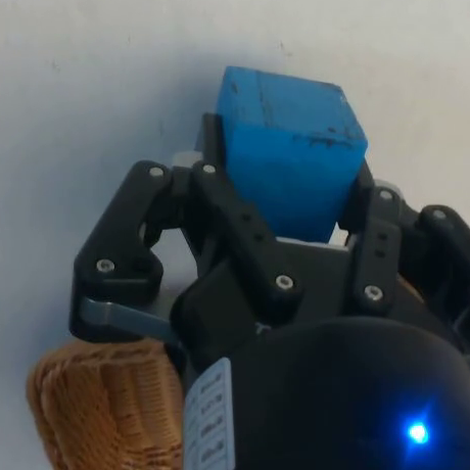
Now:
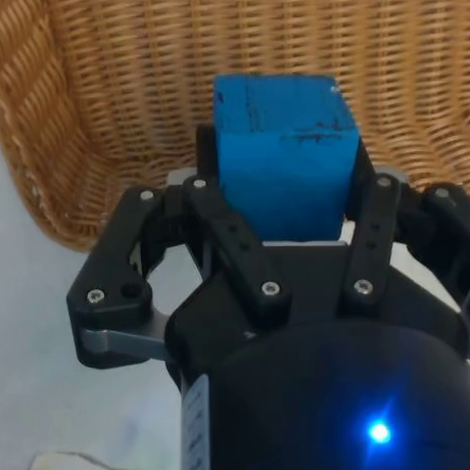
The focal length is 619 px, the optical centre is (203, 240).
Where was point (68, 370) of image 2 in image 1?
out of view
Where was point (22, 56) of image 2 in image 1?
[82, 413]
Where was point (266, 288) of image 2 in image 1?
moved
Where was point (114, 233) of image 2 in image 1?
moved
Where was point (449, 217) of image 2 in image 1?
moved
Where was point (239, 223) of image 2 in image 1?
moved
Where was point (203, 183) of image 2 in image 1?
moved
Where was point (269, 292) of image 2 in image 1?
moved
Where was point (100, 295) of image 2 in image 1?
moved
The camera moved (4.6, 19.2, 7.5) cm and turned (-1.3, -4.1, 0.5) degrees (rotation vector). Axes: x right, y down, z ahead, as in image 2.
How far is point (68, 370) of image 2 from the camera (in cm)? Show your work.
In image 1: out of view, so can't triangulate
Depth ≈ 52.9 cm
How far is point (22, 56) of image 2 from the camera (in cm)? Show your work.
In image 1: (82, 413)
Lens distortion: small
With the camera's turn undone = (82, 413) rotated by (1.3, 4.1, -0.5) degrees = (129, 397)
Disparity in y = 397 - 56 = 341 px
Pixels from centre = 397 - 240 = 157 px
Depth = (focal length × move down - pixels from centre × move ahead) / disparity = (619 × 19.2 - 157 × 7.5) / 341 = (11884.8 - 1177.5) / 341 = 10707.3 / 341 = 31.4 cm
